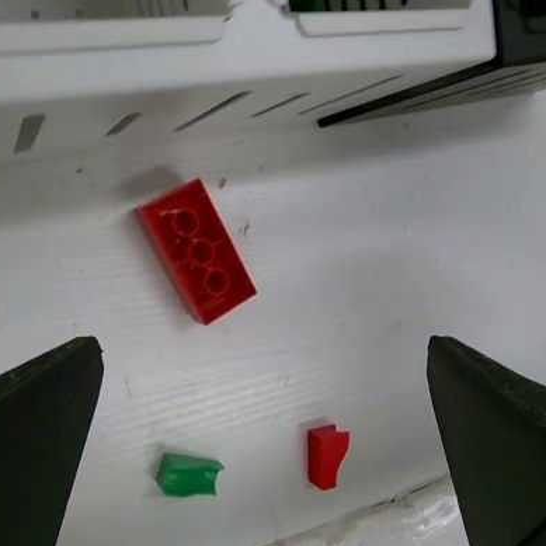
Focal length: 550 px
> Which of these is longer in real life, the green lego at <185, 476> or the small red lego at <183, 223>? Format: JSON
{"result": "small red lego"}
> If someone slid the green lego at <185, 476> over to the small red lego at <183, 223>, would it travel up or down in the frame? Format: JSON
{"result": "up"}
